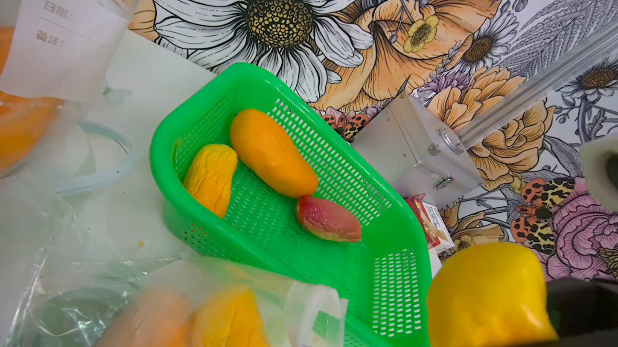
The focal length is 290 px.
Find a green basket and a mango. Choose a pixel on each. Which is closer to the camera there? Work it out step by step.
Green basket: at (377, 270), depth ≈ 47.5 cm
Mango: at (264, 146), depth ≈ 37.9 cm
Comparison: 37.9 < 47.5
Answer: mango
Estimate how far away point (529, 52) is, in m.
0.598
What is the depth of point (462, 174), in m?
0.628
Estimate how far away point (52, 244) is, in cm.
23.8
